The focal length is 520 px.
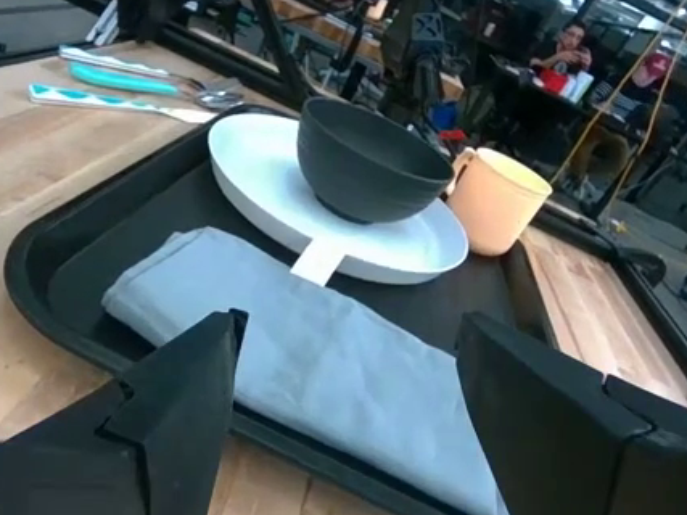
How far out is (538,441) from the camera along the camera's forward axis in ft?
0.257

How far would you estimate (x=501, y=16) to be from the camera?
3775 mm

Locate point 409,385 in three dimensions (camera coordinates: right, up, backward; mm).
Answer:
(41, -80, -330)

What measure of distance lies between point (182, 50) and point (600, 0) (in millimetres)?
3830

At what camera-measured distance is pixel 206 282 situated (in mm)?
311

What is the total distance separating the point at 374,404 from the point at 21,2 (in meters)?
3.412

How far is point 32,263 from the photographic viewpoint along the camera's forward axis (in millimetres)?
262

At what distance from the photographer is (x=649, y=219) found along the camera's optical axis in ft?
13.707

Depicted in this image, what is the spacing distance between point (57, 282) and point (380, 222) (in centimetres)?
28.7

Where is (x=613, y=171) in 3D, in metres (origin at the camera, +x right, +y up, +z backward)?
(1.866, 0.598, -3.721)

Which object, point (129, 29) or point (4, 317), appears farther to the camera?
point (129, 29)

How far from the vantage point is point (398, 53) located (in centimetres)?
67.4

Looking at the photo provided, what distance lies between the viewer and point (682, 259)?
404.0cm

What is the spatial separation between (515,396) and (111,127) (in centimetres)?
45.4

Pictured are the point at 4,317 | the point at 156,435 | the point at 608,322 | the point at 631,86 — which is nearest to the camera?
the point at 156,435

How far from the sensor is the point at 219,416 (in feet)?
0.299

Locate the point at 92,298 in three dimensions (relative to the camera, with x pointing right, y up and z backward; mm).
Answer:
(-141, -23, -286)

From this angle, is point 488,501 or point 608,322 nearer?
point 488,501

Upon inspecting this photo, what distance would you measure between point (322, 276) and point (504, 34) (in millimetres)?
3980

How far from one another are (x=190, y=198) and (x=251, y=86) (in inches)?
13.83

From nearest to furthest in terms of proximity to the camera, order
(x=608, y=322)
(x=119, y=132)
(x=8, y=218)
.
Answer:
(x=8, y=218) < (x=119, y=132) < (x=608, y=322)

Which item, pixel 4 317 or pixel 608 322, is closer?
pixel 4 317

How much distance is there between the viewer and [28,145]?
0.377 meters
